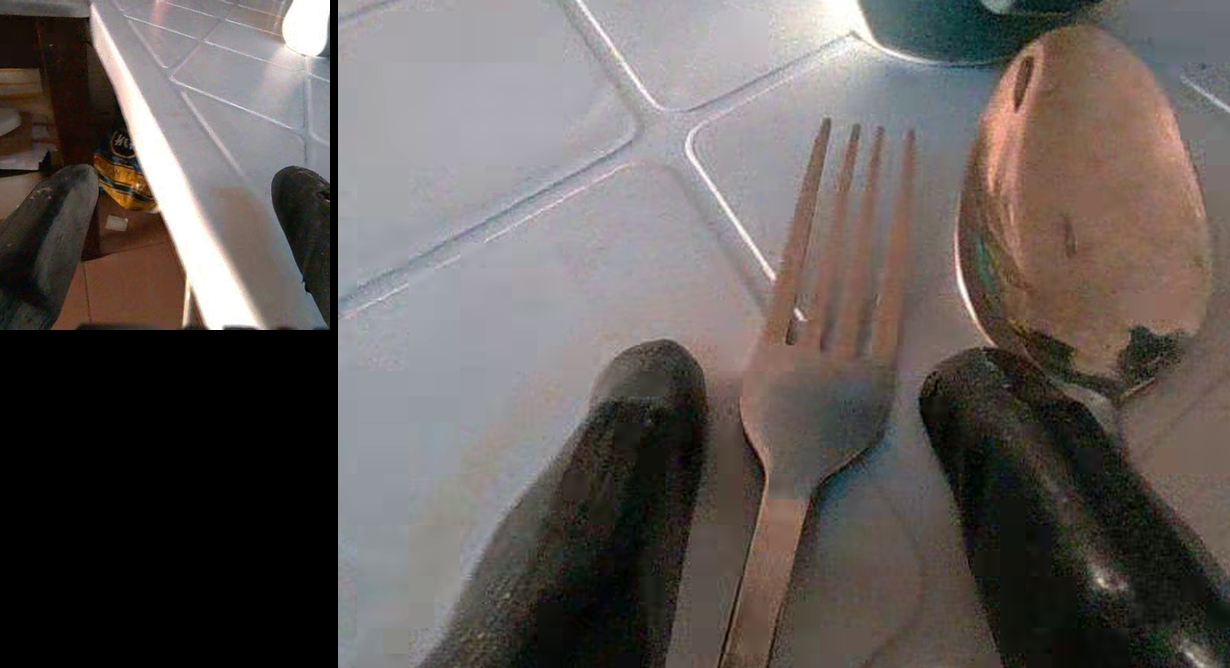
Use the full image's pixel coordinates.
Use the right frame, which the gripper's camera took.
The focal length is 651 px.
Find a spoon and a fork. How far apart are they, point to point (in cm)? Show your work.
Spoon: at (1084, 203), depth: about 10.4 cm
Fork: at (809, 362), depth: about 10.3 cm
Difference in the image plane: about 5.1 cm
Depth difference = 10.4 - 10.3 = 0.1 cm
Straight-line distance = sqrt(difference in the image plane^2 + depth difference^2) = sqrt(5.1^2 + 0.1^2) = 5.1 cm
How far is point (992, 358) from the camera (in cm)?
9.2
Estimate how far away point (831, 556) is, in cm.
9.1
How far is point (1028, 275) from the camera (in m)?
0.101
